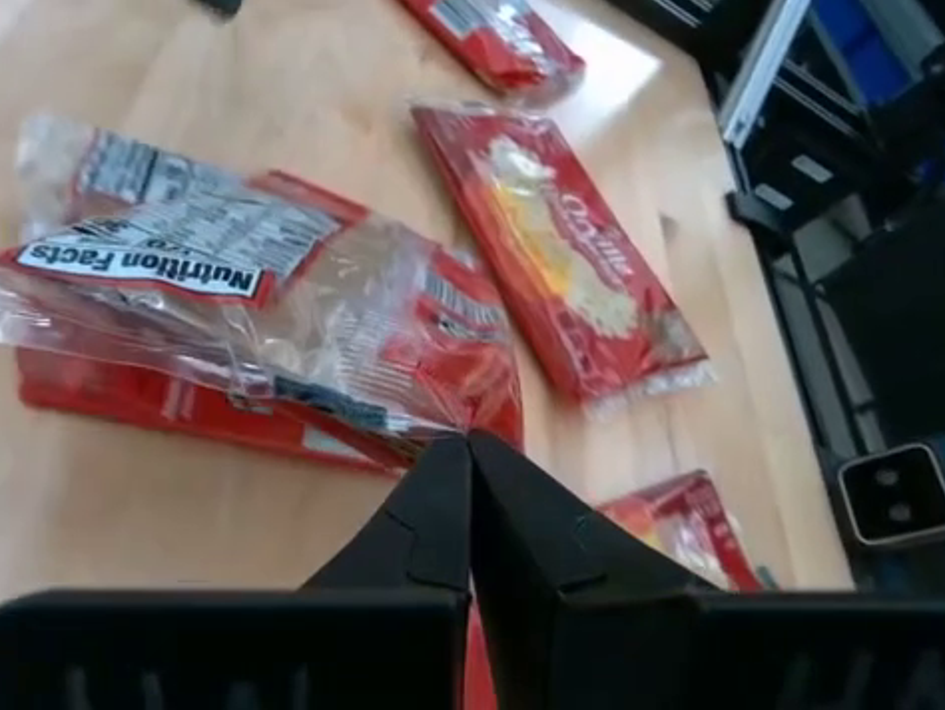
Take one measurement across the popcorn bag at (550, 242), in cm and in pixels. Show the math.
Actual size ≈ 16.6 cm
Endpoints: (465, 104), (645, 394)
Size in pixels = √((645 - 465)² + (394 - 104)²) = 341 px
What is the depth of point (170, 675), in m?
0.035
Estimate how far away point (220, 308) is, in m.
0.132
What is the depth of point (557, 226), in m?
0.308
